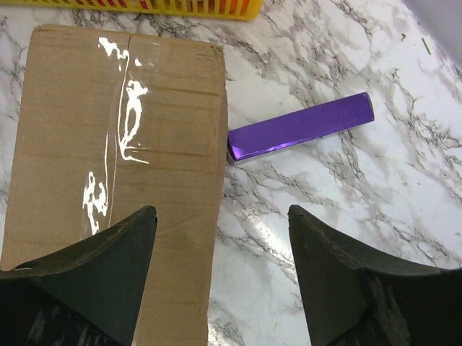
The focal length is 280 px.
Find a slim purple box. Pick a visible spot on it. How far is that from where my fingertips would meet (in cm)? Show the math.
Where the fingertips would meet: pixel (221, 212), depth ≈ 14.9 cm
Slim purple box: pixel (250, 140), depth ≈ 34.4 cm
Ahead = object depth - fingertip depth = 34.4 - 14.9 = 19.5 cm
Right of the fingertips ≈ 2.8 cm
Down from the fingertips ≈ -6.0 cm
Distance = sqrt(ahead^2 + right^2 + down^2) = sqrt(19.5^2 + 2.8^2 + (-6.0)^2) = 20.6 cm
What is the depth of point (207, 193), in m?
0.21
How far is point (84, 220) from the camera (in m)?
0.20
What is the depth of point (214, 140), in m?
0.22
